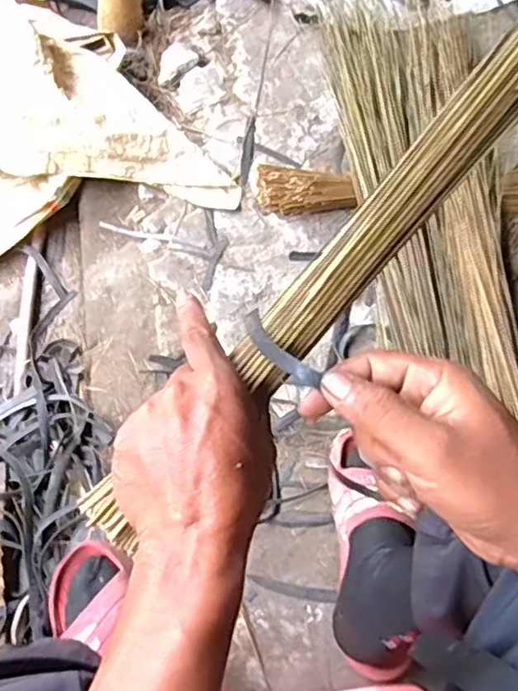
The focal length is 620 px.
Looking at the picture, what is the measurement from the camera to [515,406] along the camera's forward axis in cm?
88.1

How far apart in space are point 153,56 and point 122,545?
958 mm

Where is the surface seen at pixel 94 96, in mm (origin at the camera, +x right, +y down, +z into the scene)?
(-250, -380, 893)

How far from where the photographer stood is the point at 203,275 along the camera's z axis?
908 millimetres

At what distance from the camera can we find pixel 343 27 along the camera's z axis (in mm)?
1063

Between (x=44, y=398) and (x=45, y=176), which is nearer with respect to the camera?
(x=44, y=398)

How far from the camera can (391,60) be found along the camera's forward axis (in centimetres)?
104.4

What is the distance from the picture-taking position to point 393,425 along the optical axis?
322 mm

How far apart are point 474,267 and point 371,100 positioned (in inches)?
12.57

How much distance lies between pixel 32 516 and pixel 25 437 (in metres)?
0.103

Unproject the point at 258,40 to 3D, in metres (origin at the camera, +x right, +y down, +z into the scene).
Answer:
(-0.002, -0.552, 1.084)

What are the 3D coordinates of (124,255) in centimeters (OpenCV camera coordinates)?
(-20.8, -13.9, 92.6)

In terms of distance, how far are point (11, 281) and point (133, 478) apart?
69.4 centimetres

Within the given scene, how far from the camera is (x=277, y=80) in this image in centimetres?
106.0

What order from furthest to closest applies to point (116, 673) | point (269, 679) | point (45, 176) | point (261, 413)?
point (45, 176) → point (269, 679) → point (261, 413) → point (116, 673)

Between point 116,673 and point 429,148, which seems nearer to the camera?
point 116,673

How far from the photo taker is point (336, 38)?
105.4 centimetres

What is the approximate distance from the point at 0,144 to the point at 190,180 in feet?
0.996

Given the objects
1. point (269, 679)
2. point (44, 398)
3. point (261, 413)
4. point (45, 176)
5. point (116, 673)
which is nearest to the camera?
point (116, 673)

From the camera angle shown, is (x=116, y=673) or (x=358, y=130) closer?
(x=116, y=673)

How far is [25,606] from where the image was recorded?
29.57 inches

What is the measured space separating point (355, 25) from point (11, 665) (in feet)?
3.500

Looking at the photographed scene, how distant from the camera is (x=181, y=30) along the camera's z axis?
3.648 ft
